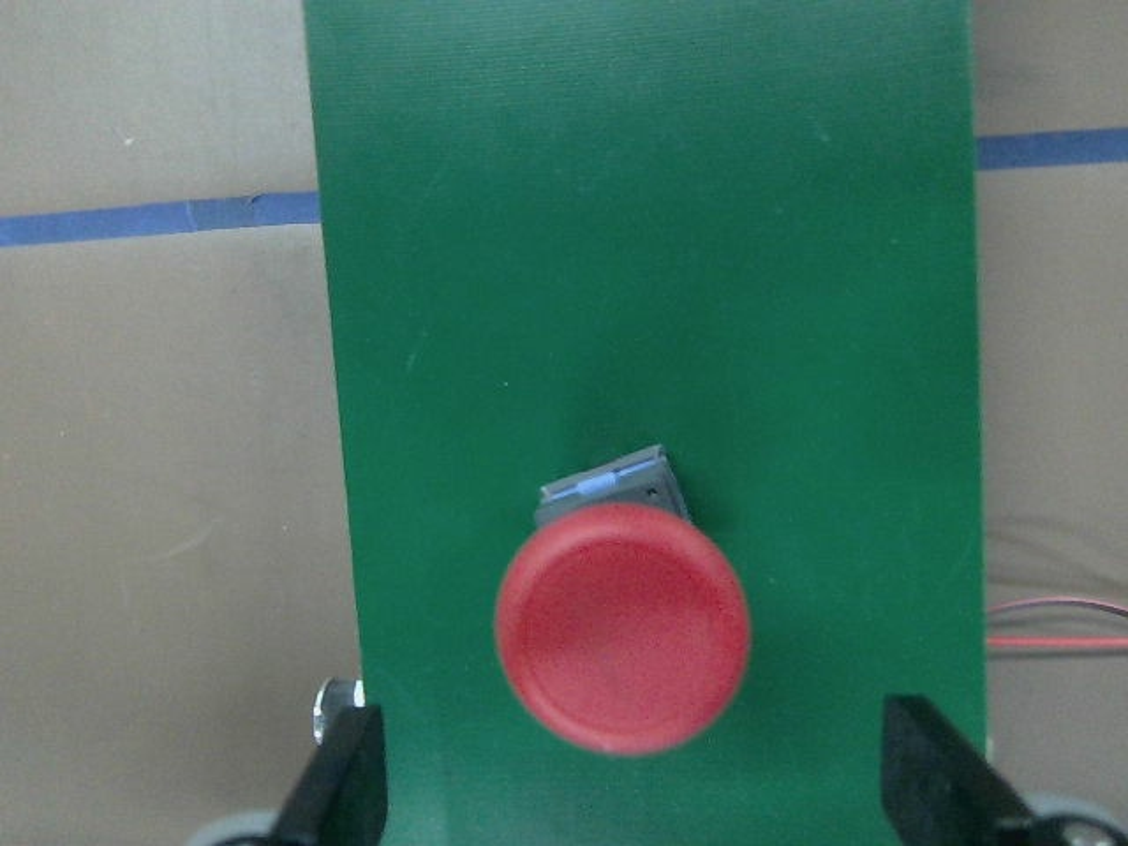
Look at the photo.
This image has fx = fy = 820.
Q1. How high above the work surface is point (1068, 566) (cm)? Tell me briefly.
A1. Its height is 0.0cm.

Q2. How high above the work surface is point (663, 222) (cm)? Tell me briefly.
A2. Its height is 7.2cm.

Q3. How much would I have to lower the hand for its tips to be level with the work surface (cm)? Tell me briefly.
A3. The tips are 10.9cm up.

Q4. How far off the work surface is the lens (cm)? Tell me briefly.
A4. It's 26.4cm up.

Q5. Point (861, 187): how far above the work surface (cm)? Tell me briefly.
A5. It's 7.3cm up.

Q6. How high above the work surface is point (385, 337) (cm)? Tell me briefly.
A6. Its height is 7.4cm.

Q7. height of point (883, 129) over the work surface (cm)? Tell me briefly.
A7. It's 7.3cm up.

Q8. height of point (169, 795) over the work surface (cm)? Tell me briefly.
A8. It's 0.0cm up.

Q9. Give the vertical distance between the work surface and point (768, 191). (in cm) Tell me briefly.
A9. It's 7.2cm up.

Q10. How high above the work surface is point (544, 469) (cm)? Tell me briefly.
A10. It's 7.3cm up.

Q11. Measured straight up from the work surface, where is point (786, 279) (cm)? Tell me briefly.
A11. Its height is 7.3cm.

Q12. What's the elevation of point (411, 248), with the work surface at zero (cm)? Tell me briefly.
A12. Its height is 7.3cm.

